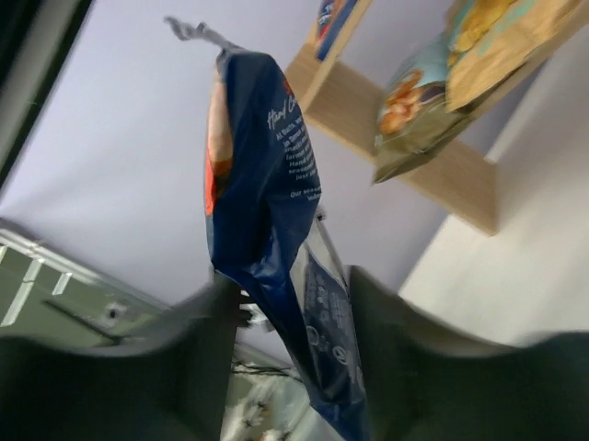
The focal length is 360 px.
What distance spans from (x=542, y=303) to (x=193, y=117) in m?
0.754

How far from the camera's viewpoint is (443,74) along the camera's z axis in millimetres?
512

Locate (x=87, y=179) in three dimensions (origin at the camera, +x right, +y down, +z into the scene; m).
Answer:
(-0.497, -0.106, 0.844)

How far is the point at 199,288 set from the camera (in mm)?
905

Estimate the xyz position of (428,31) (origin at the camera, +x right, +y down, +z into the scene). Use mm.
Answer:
(294, -436, 805)

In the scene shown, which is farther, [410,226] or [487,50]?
[410,226]

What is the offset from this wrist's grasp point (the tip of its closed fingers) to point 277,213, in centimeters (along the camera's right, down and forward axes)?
(-0.5, -2.3, -3.6)

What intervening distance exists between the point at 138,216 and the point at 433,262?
699 millimetres

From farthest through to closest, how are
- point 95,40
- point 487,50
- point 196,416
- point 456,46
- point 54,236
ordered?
point 54,236, point 95,40, point 456,46, point 487,50, point 196,416

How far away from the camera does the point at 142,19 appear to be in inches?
30.65

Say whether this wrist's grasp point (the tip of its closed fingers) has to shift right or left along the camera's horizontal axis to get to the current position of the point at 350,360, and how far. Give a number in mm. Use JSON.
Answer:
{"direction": "right", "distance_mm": 21}

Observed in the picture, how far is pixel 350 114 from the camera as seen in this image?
641 mm

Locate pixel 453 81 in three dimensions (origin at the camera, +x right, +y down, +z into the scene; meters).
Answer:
(0.204, -0.188, 0.470)

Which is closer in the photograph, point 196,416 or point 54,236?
point 196,416

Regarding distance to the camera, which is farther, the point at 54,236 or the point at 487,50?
the point at 54,236

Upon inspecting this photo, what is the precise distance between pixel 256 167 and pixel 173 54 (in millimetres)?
821

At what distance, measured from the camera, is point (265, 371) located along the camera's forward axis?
3.199ft

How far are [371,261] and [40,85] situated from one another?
0.868 metres

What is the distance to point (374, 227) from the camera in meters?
0.875

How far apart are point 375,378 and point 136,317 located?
0.929m

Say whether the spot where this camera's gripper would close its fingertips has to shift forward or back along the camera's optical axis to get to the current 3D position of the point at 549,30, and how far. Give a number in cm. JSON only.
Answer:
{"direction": "forward", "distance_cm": 22.5}

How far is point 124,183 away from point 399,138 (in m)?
0.638

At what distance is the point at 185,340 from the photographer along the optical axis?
7.2 centimetres

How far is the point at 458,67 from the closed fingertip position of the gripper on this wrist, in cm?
44.0

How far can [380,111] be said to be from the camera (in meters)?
0.629

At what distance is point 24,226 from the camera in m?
0.864

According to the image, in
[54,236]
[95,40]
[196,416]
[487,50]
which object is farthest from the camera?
[54,236]
